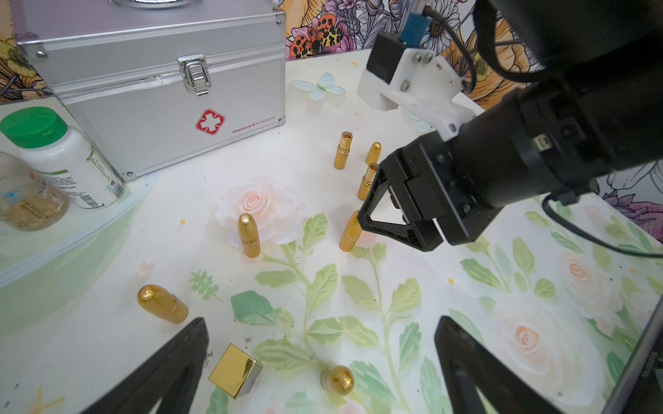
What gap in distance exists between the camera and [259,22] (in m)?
0.286

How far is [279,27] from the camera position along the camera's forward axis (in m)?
0.304

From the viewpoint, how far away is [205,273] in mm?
267

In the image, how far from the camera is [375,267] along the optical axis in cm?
29.9

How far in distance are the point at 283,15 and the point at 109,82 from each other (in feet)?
0.683

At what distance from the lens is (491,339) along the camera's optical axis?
26.9 centimetres

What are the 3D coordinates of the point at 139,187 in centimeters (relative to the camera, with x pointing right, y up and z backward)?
(-25.0, 1.5, -31.5)

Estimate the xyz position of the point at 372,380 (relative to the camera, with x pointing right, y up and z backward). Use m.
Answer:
(0.048, -0.169, -0.232)

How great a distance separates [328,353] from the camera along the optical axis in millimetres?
240

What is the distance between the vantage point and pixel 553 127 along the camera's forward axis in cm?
11.2

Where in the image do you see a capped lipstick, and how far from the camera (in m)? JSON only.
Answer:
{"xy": [248, 234], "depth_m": 0.239}

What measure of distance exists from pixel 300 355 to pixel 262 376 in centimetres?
3.9

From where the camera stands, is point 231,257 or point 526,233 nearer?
point 231,257

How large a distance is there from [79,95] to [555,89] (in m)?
0.372

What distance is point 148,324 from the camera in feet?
0.761

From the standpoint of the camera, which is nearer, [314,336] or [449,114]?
[449,114]

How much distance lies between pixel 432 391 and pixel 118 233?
384mm

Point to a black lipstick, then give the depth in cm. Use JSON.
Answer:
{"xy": [235, 371], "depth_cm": 16.0}
